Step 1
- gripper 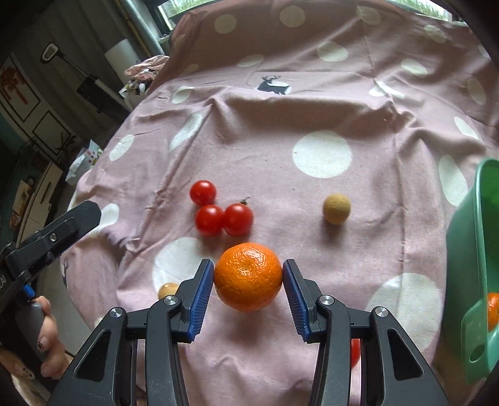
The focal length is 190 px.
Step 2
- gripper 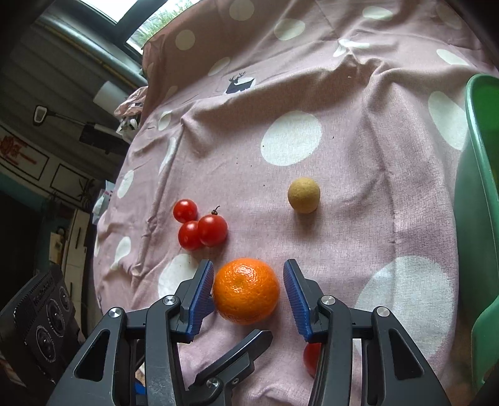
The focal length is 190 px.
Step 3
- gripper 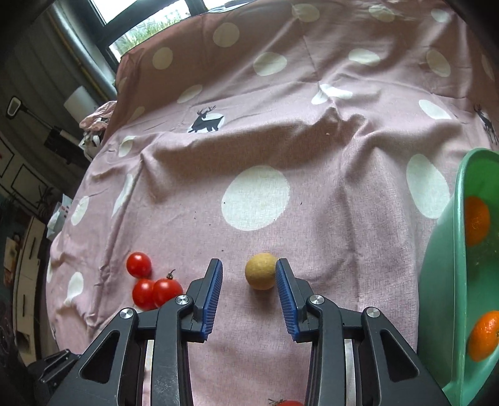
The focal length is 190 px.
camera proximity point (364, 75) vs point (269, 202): point (269, 202)
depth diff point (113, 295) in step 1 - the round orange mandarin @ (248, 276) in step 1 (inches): 2.7
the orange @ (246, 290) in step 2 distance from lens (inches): 4.2
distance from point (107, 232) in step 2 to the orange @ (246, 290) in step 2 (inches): 15.6
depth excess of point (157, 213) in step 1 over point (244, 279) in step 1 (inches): 3.3
